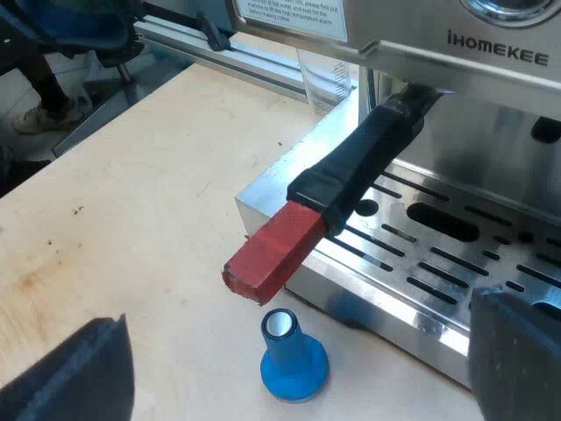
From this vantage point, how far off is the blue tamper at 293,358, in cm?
36.0 cm.
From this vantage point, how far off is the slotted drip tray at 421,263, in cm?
37.8 cm.
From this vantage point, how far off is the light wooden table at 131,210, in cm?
55.4 cm.
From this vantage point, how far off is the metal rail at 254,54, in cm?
66.2 cm.
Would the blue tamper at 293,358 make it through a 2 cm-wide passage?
No.
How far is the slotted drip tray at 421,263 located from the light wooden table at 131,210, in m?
0.312 m.
